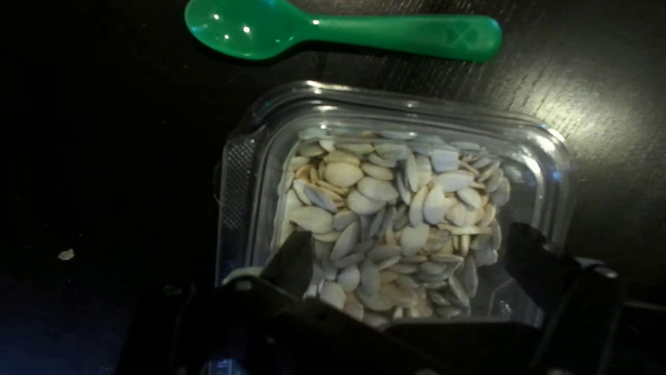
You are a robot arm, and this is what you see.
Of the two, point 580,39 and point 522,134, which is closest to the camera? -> point 522,134
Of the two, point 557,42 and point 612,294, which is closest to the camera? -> point 612,294
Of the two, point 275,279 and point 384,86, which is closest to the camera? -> point 275,279
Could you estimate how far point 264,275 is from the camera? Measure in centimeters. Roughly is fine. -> 11 centimeters
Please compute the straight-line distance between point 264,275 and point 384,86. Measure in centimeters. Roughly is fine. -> 13 centimeters
